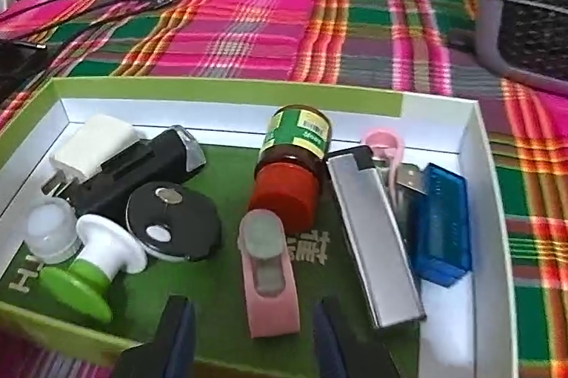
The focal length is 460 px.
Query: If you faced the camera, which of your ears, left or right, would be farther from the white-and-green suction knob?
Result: left
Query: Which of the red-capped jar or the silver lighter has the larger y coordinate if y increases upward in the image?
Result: the red-capped jar
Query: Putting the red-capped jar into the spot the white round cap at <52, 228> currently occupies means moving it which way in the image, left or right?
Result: left
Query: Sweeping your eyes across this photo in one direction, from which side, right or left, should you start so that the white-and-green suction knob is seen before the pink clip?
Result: left
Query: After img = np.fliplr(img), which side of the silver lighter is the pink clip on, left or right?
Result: right
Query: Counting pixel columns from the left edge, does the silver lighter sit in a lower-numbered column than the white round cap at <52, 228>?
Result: no
